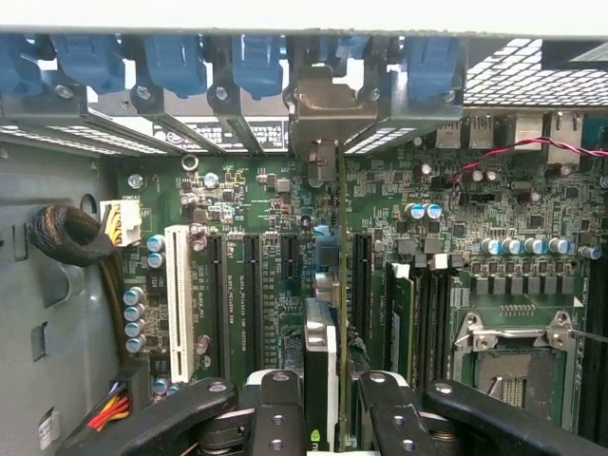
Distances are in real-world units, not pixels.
measured distance point (122, 293) to point (24, 343):
6.6 cm.
measured distance point (98, 411) to point (450, 93):
20.0 cm.
measured distance point (446, 197) to point (504, 395):
12.7 cm.
